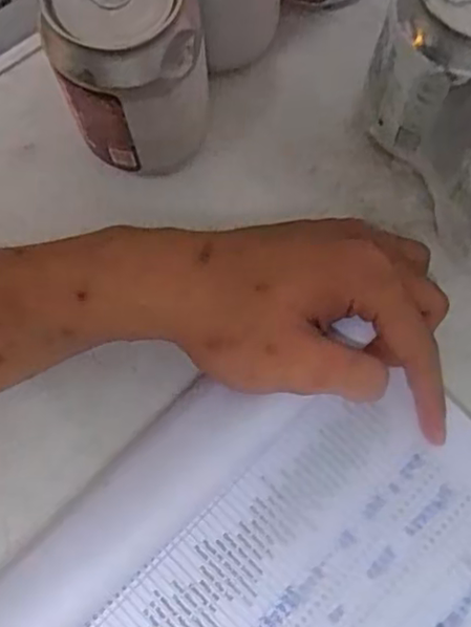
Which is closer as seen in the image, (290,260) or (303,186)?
(290,260)

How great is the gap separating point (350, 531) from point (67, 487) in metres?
0.129

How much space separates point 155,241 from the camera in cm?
28.3

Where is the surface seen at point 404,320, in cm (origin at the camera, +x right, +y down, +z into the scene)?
(6.9, 0.3, 27.3)

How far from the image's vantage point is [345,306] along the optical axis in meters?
0.262

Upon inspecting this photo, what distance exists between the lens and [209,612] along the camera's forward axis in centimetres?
27.3

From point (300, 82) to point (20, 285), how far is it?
0.190 metres

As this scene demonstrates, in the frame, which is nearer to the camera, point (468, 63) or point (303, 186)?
point (468, 63)

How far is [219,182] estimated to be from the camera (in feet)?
1.156

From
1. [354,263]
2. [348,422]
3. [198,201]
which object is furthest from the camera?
[198,201]

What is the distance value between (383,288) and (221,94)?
0.520 ft

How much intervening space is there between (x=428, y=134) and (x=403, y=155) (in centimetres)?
2.6

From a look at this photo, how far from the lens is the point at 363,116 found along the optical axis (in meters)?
0.349

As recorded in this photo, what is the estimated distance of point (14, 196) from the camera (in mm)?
351

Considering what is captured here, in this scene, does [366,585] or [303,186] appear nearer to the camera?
[366,585]

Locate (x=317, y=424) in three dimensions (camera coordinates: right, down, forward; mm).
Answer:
(36, 48, 292)

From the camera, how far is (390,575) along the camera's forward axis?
27.9 centimetres

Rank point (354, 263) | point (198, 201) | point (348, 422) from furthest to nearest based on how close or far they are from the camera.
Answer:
point (198, 201), point (348, 422), point (354, 263)

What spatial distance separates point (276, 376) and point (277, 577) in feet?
0.284

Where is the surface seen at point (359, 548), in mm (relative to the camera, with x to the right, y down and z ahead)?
(52, 100, 281)

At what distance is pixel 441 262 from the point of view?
0.323m

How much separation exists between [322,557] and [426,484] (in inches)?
2.15

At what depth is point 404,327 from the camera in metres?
0.274
